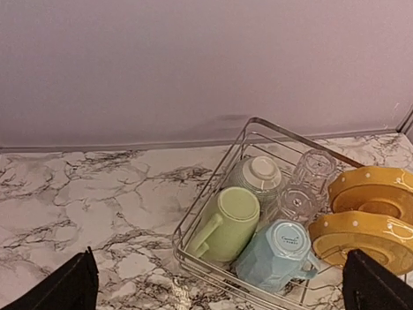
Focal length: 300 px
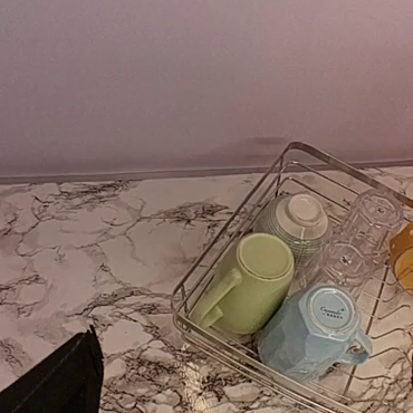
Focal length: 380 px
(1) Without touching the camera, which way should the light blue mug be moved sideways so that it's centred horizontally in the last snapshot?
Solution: Left
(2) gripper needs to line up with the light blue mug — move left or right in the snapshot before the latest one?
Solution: Right
